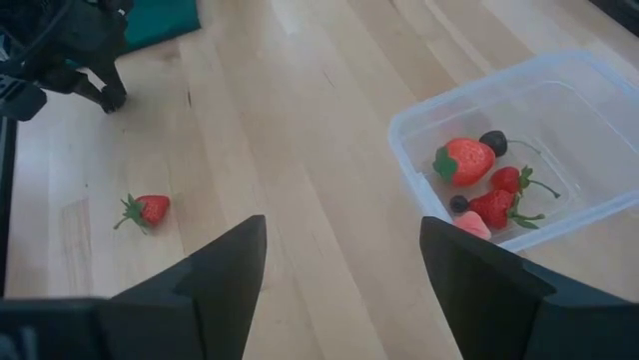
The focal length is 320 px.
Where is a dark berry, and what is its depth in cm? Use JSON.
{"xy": [460, 205], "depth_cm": 29.2}
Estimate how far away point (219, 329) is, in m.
0.07
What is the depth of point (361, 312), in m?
0.27
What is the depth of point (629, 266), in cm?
25.7
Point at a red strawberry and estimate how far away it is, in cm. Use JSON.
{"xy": [464, 158], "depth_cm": 27.6}
